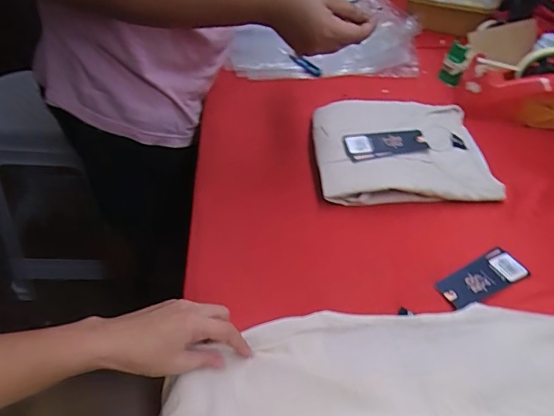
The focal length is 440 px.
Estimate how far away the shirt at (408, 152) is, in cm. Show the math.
Opposite edges: (321, 189), (503, 184)
True size: about 27.9 cm
Apparent size = sqrt((503 - 321)^2 + (189 - 184)^2) = 182 px
Distance from the camera = focal length * true size / apparent size = 440 * 27.9 / 182 = 67.5 cm
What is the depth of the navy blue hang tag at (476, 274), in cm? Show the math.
Opposite edges: (443, 297), (516, 259)
True size: about 9.9 cm
Apparent size = sqrt((516 - 443)^2 + (297 - 259)^2) = 82 px
Distance from the camera = focal length * true size / apparent size = 440 * 9.9 / 82 = 53.1 cm
